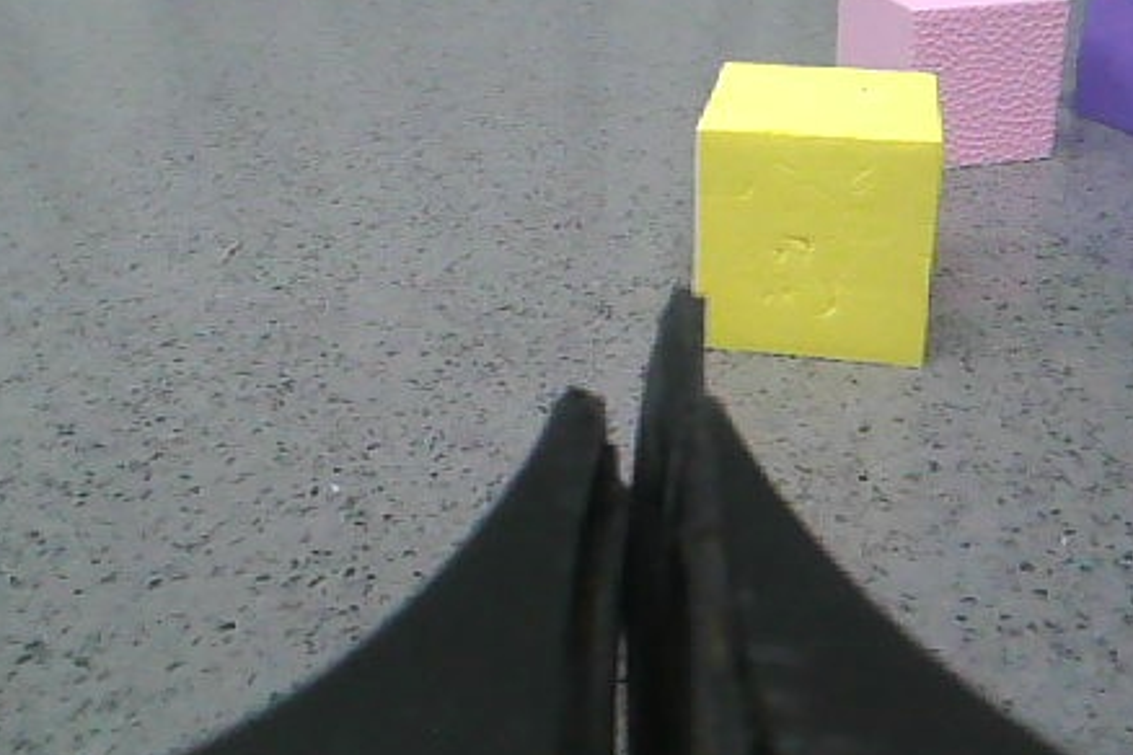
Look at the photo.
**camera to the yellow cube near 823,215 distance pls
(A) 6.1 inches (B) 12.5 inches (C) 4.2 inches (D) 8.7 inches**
B

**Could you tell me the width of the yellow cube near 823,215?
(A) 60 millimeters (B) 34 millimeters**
A

